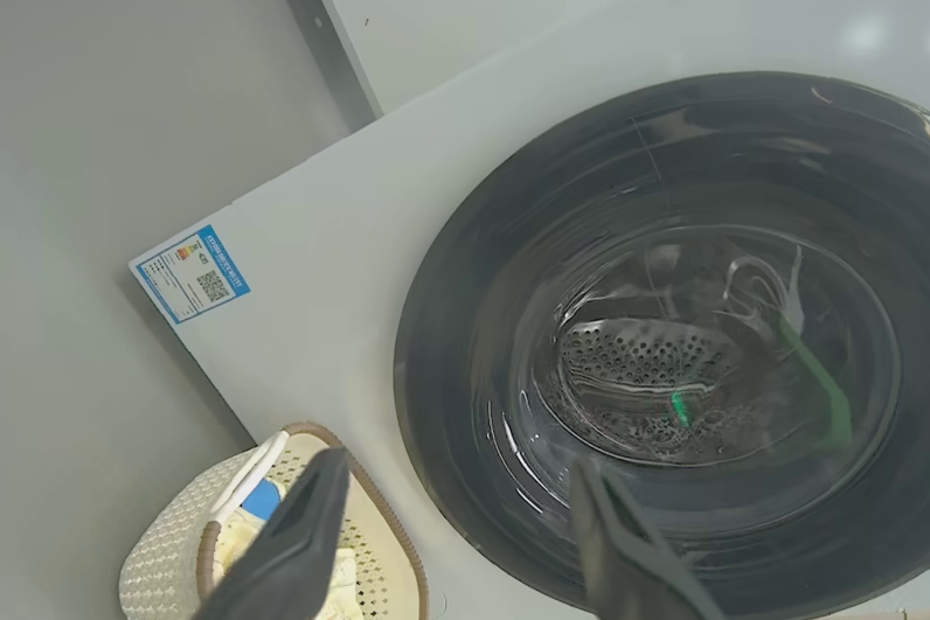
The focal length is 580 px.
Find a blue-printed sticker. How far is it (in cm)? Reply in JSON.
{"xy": [194, 279], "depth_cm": 51.7}
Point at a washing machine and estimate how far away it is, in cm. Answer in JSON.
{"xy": [761, 250], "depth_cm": 41.1}
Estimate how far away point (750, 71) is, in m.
0.336
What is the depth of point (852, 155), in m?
0.332
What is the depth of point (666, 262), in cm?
44.4
